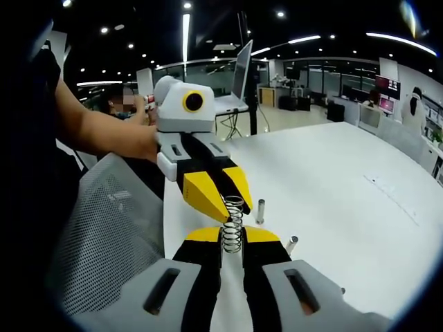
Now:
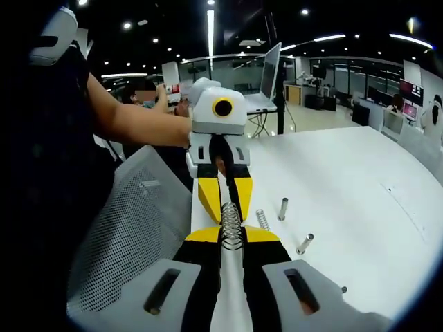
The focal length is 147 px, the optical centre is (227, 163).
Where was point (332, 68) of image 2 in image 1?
[306, 69]
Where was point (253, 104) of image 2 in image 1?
[224, 104]
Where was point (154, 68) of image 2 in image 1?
[129, 75]
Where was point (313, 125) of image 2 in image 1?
[288, 125]
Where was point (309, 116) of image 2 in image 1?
[283, 117]
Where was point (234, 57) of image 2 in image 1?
[208, 62]
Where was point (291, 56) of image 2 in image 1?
[265, 59]
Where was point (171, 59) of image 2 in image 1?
[145, 65]
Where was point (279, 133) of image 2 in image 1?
[252, 133]
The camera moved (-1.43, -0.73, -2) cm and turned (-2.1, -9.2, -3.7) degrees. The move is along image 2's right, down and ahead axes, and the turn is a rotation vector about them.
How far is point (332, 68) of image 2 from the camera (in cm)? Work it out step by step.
Match in image 1: (306, 69)
Lens distortion: too large to triangulate
Estimated depth ≈ 357.2 cm
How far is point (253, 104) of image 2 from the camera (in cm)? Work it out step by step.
Match in image 1: (224, 104)
Lens distortion: too large to triangulate
Estimated depth ≈ 55.1 cm
